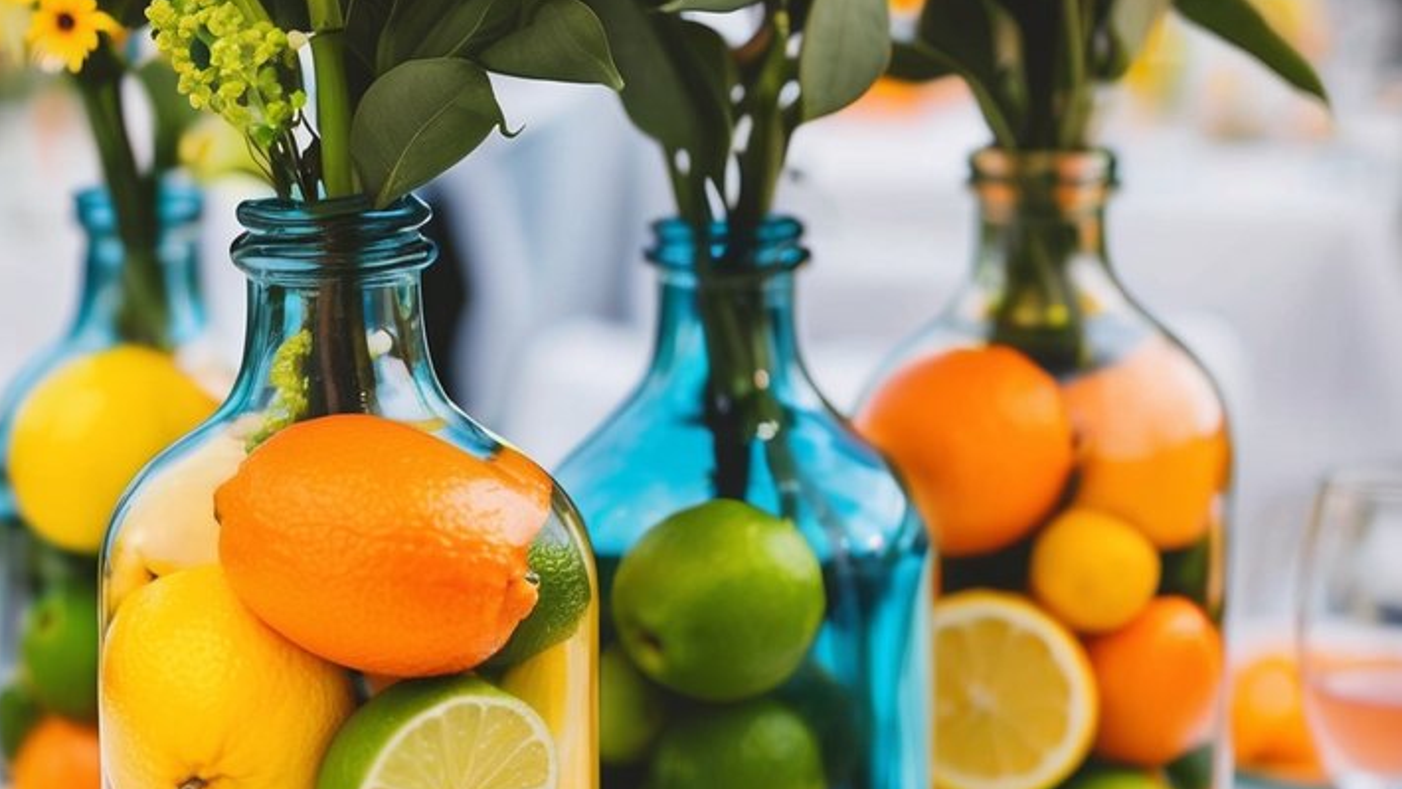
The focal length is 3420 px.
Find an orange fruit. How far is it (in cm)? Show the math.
Location: (384, 542)
Opposite edges: (216, 511), (528, 568)
Span in pixels = √((528 - 216)² + (568 - 511)²) = 317 px
Real span ≈ 6.9 cm
Distance from the camera = focal length × real span / span in pixels = 3420 × 6.9 / 317 = 74.4 cm
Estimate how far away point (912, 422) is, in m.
0.965
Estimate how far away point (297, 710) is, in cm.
74.9
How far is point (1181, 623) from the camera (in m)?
0.953
